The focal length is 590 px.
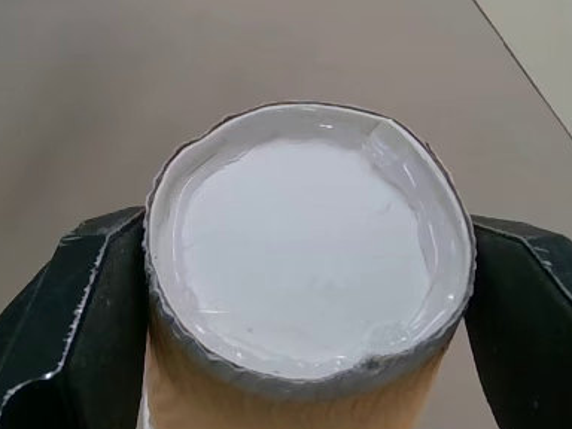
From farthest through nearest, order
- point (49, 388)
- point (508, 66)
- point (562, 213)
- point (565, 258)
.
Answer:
1. point (508, 66)
2. point (562, 213)
3. point (565, 258)
4. point (49, 388)

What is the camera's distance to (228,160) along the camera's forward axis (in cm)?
9.8

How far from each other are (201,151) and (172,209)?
0.01m

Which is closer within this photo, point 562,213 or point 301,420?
point 301,420

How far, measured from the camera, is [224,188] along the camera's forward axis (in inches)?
3.69

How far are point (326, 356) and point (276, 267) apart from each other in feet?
0.05

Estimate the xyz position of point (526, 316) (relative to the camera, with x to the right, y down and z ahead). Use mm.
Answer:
(33, 14, 82)

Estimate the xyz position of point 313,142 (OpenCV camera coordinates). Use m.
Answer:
(0.005, -0.013, 0.102)

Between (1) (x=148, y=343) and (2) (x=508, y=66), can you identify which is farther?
(2) (x=508, y=66)

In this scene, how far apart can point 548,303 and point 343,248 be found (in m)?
0.03

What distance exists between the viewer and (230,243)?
0.288 feet

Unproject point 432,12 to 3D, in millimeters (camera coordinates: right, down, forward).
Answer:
(102, -141, 410)

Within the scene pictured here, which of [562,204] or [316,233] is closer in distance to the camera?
[316,233]

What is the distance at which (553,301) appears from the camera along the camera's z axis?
0.07 meters

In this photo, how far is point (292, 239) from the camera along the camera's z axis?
0.291ft

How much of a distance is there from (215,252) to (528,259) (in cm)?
4.4

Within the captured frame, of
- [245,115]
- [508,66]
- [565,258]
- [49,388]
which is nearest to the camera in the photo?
[49,388]

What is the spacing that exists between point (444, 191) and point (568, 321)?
0.090 ft

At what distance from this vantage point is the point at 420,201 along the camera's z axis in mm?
91

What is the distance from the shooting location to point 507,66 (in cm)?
38.1

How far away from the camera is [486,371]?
0.10 meters

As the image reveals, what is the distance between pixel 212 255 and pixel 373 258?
24mm

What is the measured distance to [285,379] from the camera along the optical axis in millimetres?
75
